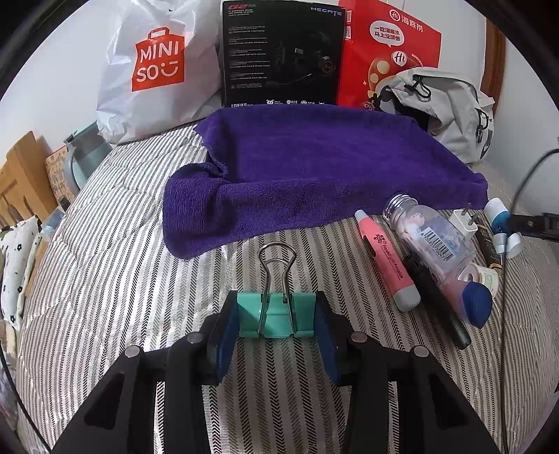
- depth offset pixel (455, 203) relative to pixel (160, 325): 6.7 centimetres
